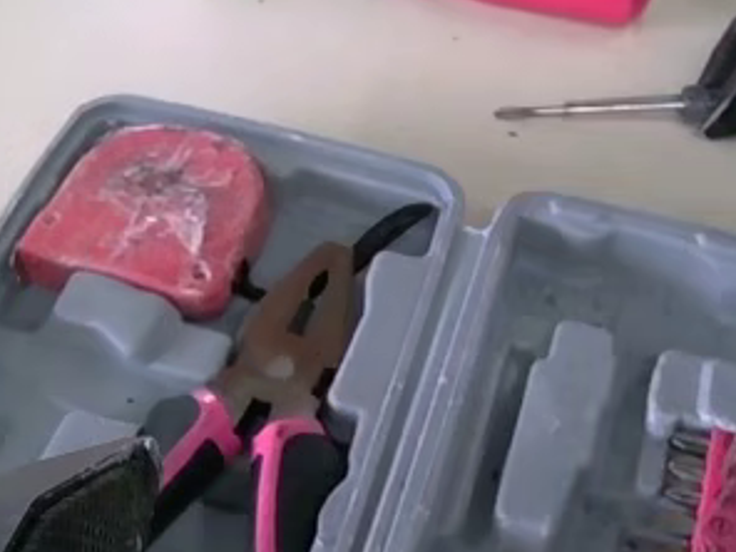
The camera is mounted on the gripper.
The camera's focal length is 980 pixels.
Q1. Depth of the pink bit strip near x=734, y=525 from the viewer? I need it in cm. Round it. Leave out the unit.
A1. 22

Q2. How far does the camera sit from the pink tape measure near x=145, y=217? I need it in cm. Round it. Leave out the unit.
A2. 27

Q3. Depth reading at point x=113, y=473? I need it in cm. Round it. Leave out the unit.
A3. 9

Q4. From where this photo was taken, how far away is point x=389, y=493? I need it in cm. Round it. Leave out the unit.
A4. 22

Q5. In this picture, how far from the camera is point x=598, y=312? I need it in cm. Round it. Leave out the unit.
A5. 27

